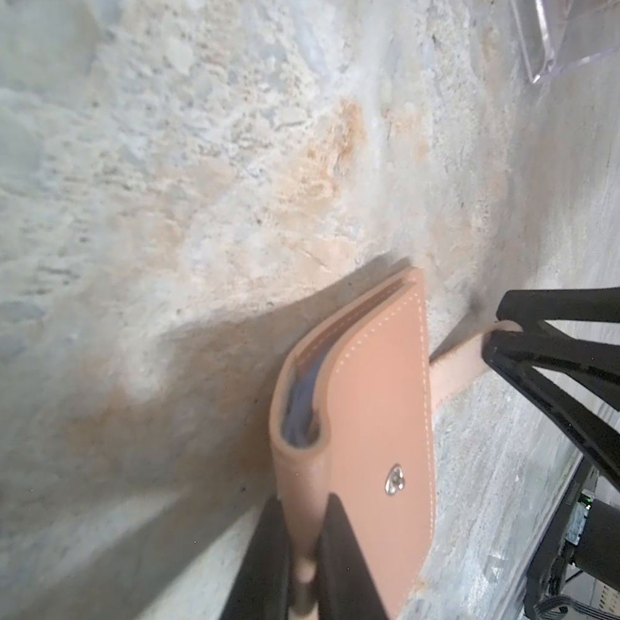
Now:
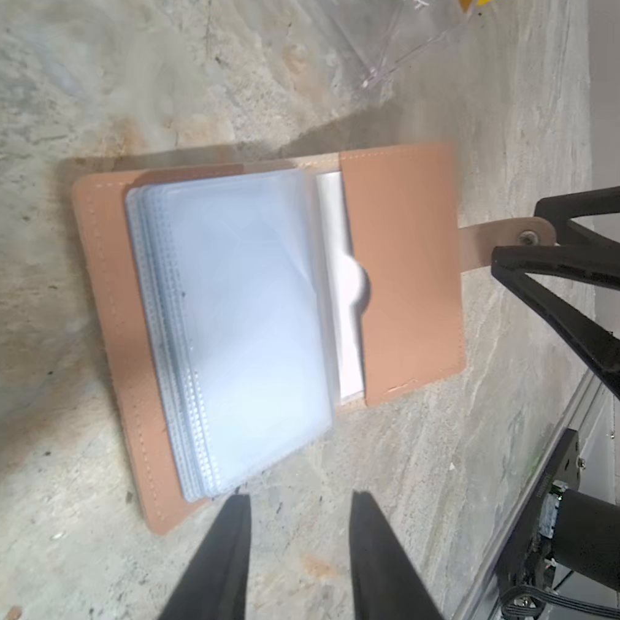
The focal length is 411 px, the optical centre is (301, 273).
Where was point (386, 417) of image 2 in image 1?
[485, 433]
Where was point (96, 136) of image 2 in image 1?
[328, 124]
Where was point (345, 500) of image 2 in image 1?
[445, 516]
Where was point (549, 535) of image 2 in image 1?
[575, 541]
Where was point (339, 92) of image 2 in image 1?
[513, 86]
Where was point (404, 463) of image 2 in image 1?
[488, 478]
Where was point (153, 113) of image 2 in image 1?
[375, 99]
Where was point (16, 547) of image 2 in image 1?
[205, 591]
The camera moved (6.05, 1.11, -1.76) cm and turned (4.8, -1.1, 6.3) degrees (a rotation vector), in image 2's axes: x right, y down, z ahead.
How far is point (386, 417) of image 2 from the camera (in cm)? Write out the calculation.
Same point in image 1: (485, 433)
Lens distortion: small, but non-square pixels can throw off triangulation
Depth ≈ 21.6 cm
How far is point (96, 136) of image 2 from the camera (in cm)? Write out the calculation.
Same point in image 1: (328, 124)
Lens distortion: small, but non-square pixels can throw off triangulation
Depth ≈ 11.2 cm
